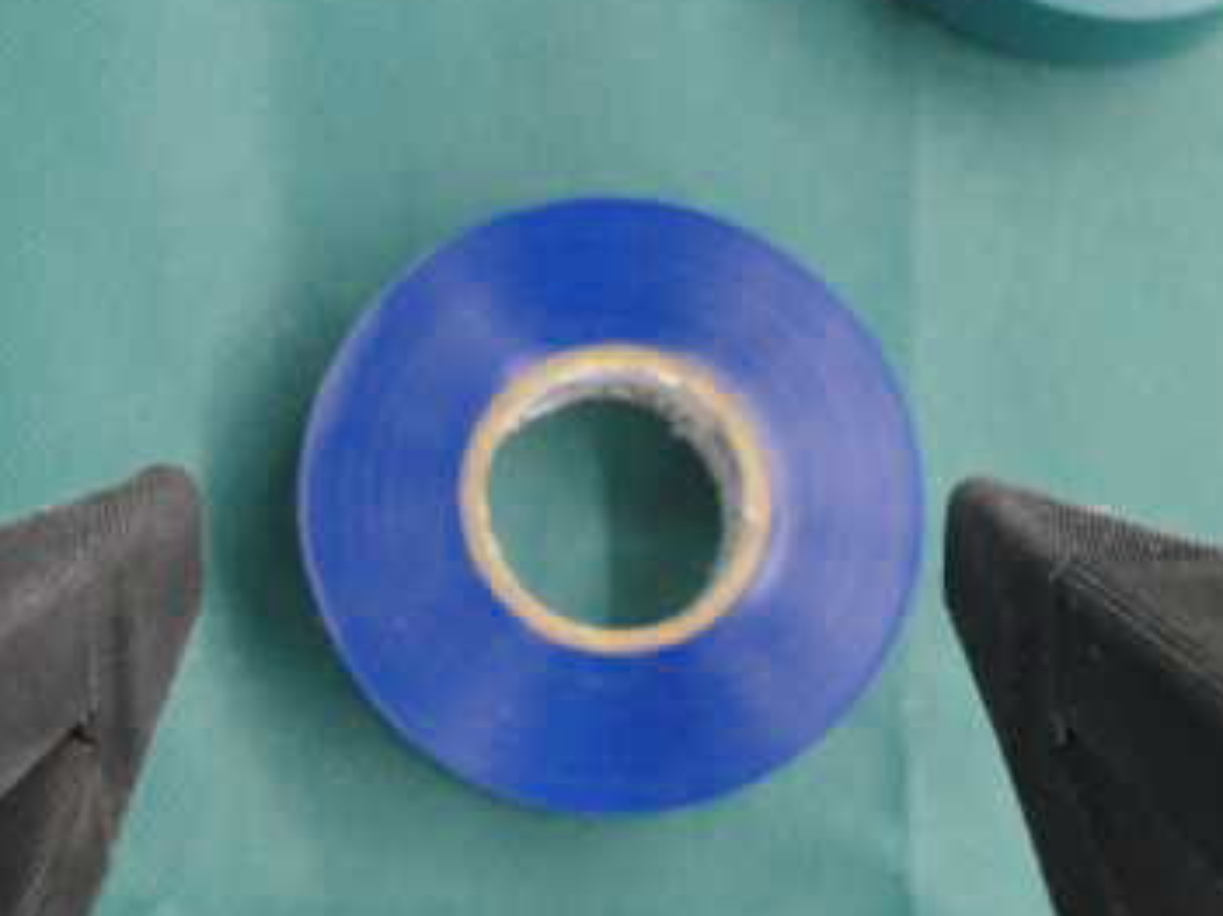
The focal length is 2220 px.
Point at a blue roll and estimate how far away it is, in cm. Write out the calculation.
Pixel: (660, 308)
Edge pixels: (301, 506), (921, 506)
Span in pixels = 921 - 301 = 620 px
True span ≈ 7.3 cm
Distance = focal length · true span / span in pixels = 2220 · 7.3 / 620 = 26.1 cm
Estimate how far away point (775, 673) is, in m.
0.257
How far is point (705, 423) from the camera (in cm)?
26.7
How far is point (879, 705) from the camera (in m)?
0.276
